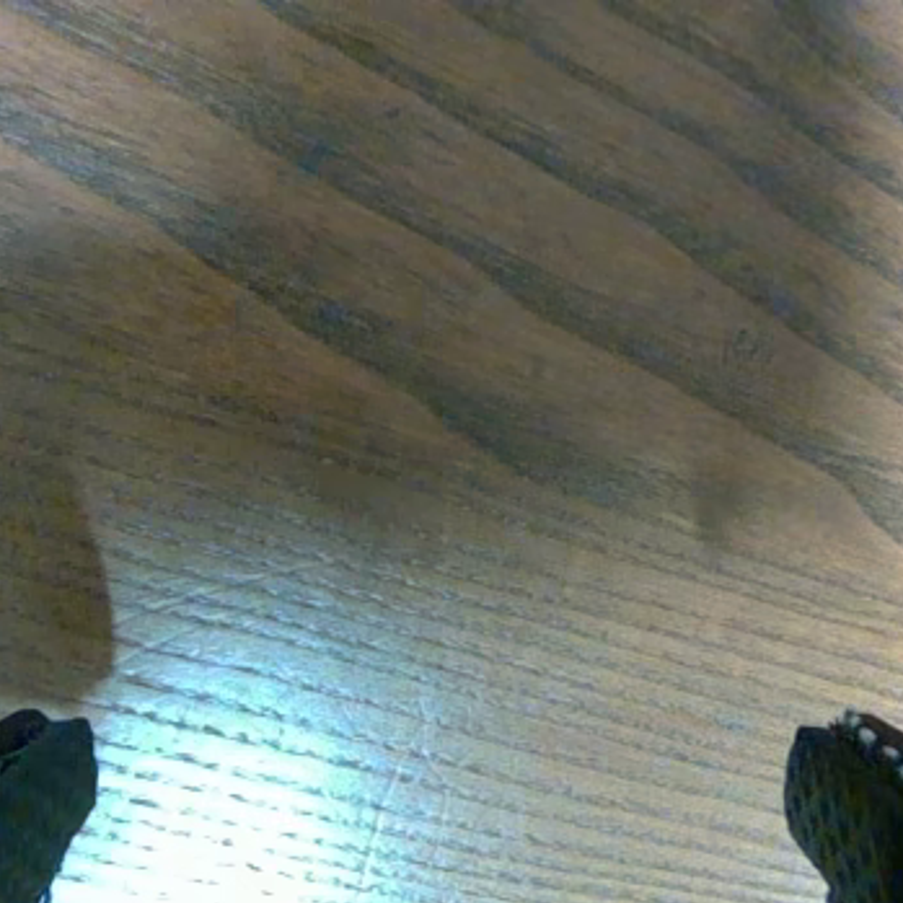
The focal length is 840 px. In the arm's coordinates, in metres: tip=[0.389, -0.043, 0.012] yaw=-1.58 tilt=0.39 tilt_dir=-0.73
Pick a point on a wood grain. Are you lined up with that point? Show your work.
Wood grain: at (446, 402)
Going straight down, the gripper lands at: (401, 685)
Error right in the image ~ 0.006 m
Error up in the image ~ 0.039 m
Image right, in the arm's axes = (cos(yaw), sin(yaw)) = (cos(-1.58), sin(-1.58)) = (-0.009, -1.000)
Image up, in the arm's axes = (-sin(yaw), cos(yaw)) = (1.000, -0.009)
Move = error right * image right + error up * image up = 0.006 * (-0.009, -1.000) + 0.039 * (1.000, -0.009) = (0.039, -0.006) m
New position = tip + move = (0.389, -0.043) + (0.039, -0.006) = (0.428, -0.049) m
Distance to move = sqrt(0.039**2 + (-0.006)**2) = 0.039 m
Lined up (within 0.02 m)? 0.039 >= 0.02, so no
